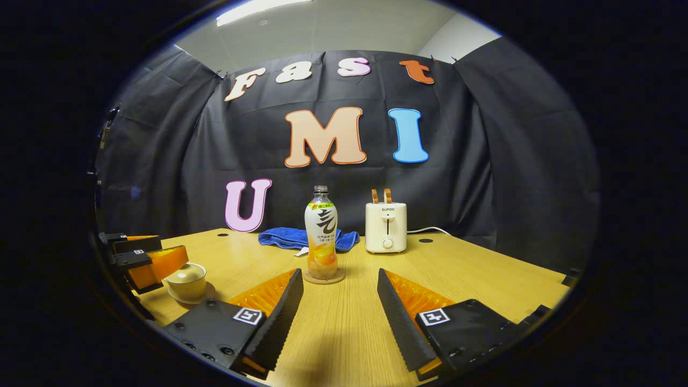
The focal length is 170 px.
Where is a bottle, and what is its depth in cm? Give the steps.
Pixel: (321, 211)
Opposite edges: (307, 232), (336, 232)
Size in the image = 336 − 307 = 29 px
Physical size ≈ 5.5 cm
Distance from the camera = focal length × physical size / size in the image = 170 × 5.5 / 29 = 32.2 cm
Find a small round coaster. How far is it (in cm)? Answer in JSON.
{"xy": [340, 274], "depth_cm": 35.6}
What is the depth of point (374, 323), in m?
0.180
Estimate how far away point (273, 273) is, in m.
0.346
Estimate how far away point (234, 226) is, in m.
0.784
